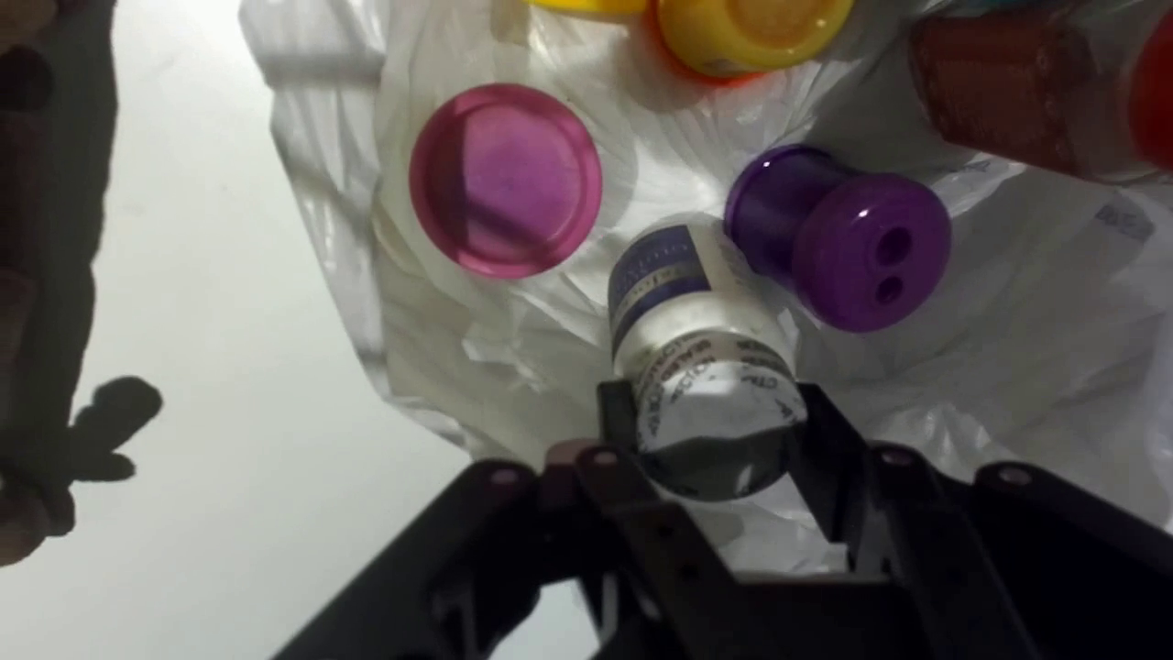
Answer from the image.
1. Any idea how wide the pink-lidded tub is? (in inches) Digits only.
2.0
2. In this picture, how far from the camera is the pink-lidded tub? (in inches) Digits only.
7.0
